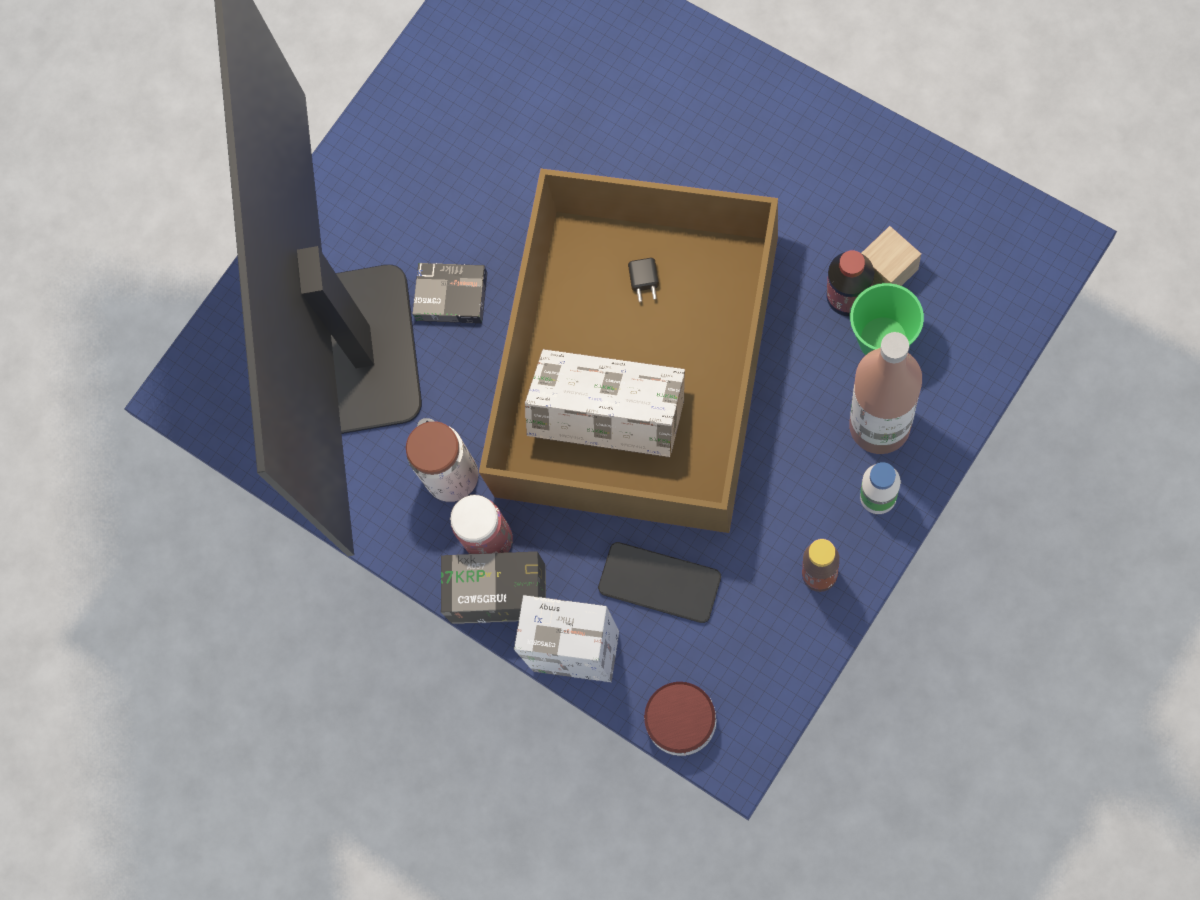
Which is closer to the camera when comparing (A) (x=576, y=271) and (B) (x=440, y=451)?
(B) (x=440, y=451)

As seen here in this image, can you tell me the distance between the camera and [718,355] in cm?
224.4

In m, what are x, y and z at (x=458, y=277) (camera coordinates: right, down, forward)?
(-0.183, -0.224, 2.282)

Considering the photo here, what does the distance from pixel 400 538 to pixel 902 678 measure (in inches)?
36.16

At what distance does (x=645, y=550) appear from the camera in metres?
2.178

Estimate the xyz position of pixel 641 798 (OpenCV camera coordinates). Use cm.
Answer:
(6.4, 53.9, 272.4)

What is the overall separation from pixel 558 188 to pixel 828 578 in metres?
0.605

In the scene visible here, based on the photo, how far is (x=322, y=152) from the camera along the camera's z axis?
2381 millimetres

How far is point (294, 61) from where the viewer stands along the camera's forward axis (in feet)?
10.298

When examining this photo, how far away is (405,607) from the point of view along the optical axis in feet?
9.332

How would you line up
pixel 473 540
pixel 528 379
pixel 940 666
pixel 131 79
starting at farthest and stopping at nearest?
pixel 131 79 > pixel 940 666 > pixel 528 379 > pixel 473 540

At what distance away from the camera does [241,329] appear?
7.617ft

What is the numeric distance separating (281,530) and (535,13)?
0.983m

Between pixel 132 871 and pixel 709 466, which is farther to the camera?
pixel 132 871

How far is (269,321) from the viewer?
1.846 meters

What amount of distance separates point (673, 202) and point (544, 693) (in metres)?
0.914

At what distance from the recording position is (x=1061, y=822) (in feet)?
8.706
